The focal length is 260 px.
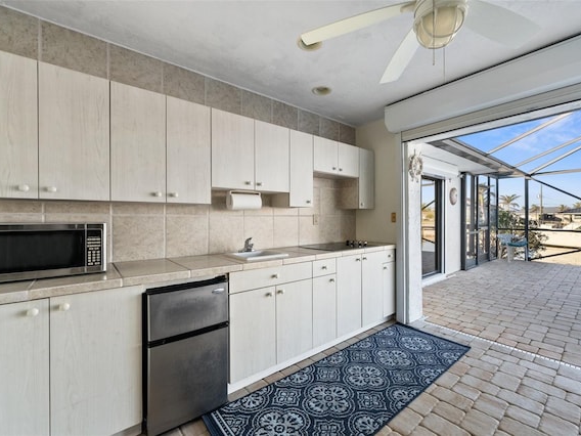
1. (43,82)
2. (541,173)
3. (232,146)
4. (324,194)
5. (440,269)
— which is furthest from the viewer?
(541,173)

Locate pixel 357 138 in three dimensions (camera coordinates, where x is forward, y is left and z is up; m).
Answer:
(3.81, -0.99, 1.16)

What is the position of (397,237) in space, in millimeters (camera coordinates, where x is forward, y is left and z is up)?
(3231, -1339, -249)

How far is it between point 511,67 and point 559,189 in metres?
6.81

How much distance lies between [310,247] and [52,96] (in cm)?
244

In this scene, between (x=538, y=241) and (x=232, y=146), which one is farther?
(x=538, y=241)

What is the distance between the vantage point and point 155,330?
5.34 feet

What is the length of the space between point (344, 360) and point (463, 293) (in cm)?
314

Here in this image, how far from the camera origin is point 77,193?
1700mm

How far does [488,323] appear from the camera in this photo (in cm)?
312

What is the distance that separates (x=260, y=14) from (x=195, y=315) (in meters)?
2.02

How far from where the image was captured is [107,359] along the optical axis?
1.53 m

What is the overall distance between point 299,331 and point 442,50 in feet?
8.55

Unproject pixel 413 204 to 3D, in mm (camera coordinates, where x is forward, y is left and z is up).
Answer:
(3234, -1548, 172)

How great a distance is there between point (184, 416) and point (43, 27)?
8.98 ft

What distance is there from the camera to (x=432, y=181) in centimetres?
543

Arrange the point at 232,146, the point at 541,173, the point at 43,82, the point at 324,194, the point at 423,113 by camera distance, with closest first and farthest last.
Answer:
the point at 43,82
the point at 232,146
the point at 423,113
the point at 324,194
the point at 541,173

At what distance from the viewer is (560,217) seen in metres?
6.78

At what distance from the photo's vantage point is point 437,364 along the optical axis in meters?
2.29

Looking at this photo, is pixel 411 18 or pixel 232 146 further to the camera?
pixel 232 146

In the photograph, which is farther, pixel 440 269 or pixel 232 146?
pixel 440 269

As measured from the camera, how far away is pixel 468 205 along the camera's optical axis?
6.34m

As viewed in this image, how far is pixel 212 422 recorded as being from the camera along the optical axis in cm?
174
